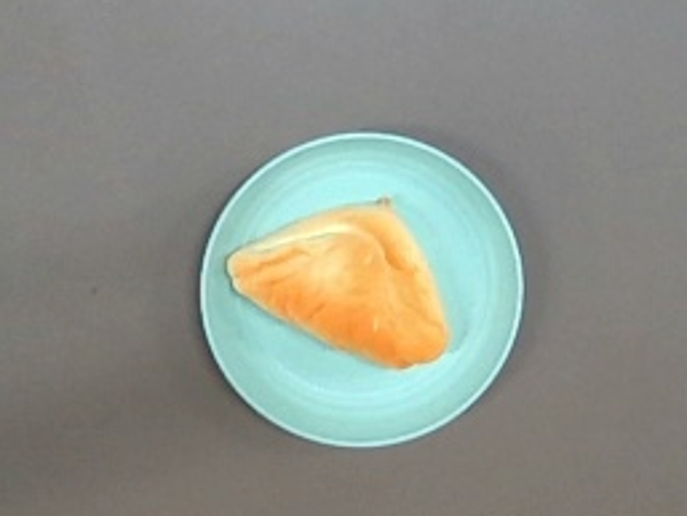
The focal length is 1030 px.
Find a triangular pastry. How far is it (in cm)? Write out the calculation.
Location: (343, 290)
Endpoints: (280, 319), (432, 268)
Size in pixels = sqrt((432 - 280)^2 + (319 - 268)^2) = 160 px
Physical size ≈ 9.9 cm
Distance from the camera = focal length * physical size / size in pixels = 1030 * 9.9 / 160 = 63.7 cm
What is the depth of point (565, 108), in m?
0.65
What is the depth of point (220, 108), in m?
0.64
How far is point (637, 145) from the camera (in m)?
0.65
